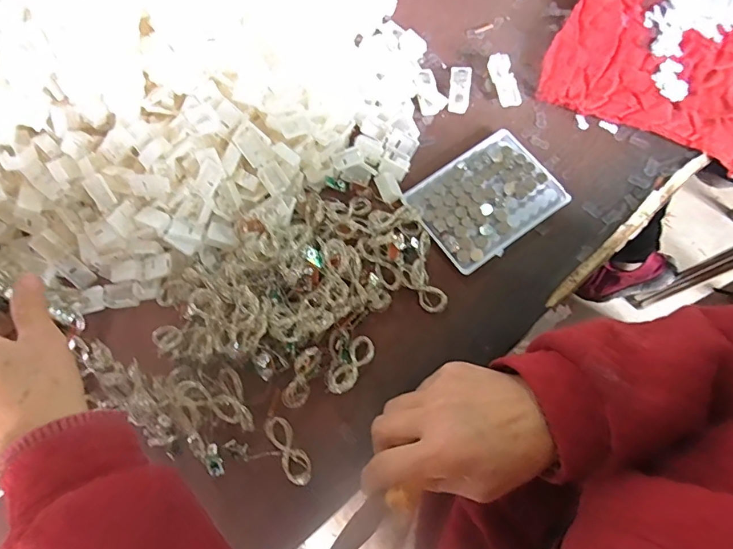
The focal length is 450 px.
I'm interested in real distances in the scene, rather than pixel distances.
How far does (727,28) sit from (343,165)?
428 millimetres

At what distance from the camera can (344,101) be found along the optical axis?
1.372 feet

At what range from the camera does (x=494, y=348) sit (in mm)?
382

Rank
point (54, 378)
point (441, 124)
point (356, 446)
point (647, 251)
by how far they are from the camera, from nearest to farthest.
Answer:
point (54, 378), point (356, 446), point (441, 124), point (647, 251)

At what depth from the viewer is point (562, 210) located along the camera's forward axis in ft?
1.376

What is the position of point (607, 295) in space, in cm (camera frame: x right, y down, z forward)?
(56.8, 4.9, 108.4)

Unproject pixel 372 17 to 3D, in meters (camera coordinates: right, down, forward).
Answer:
(0.006, -0.275, 0.480)

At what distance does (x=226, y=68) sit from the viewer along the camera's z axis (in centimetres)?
37.3

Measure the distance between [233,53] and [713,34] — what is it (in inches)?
19.18

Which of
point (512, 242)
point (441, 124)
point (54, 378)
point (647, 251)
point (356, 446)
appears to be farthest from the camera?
point (647, 251)

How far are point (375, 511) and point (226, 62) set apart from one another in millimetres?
359

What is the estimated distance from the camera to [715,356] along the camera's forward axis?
0.278 m

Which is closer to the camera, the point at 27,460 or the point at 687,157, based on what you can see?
the point at 27,460

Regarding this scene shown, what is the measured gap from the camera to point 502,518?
386 mm

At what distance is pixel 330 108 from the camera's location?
1.342ft

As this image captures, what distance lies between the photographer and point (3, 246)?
384mm

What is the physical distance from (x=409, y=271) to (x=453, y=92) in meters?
0.198

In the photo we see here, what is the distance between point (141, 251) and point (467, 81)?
35.1 centimetres

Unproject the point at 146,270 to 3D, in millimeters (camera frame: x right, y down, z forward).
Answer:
(-189, -4, 381)

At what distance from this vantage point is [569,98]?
44.8 centimetres

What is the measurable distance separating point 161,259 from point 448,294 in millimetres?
247

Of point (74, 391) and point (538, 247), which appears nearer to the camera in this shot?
point (74, 391)

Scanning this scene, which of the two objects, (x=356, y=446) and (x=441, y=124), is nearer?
(x=356, y=446)
